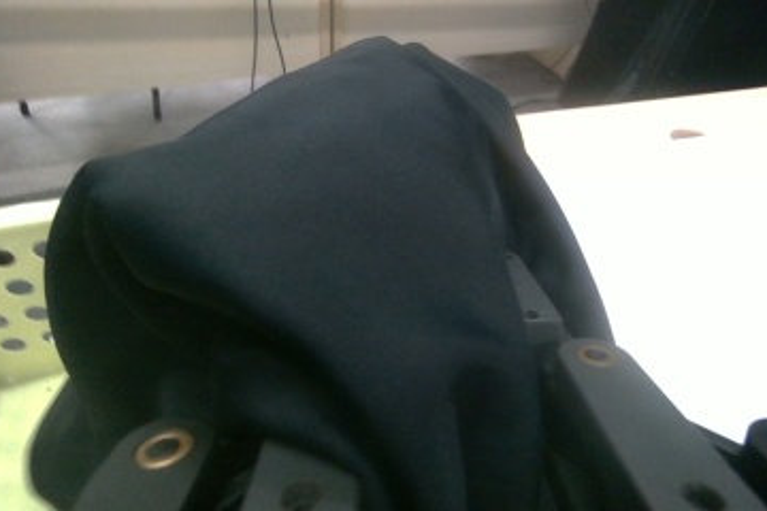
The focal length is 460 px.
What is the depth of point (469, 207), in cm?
8.6
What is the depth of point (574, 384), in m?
0.069
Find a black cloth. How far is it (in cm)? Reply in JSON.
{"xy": [280, 292], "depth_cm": 6.4}
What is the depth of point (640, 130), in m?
0.470
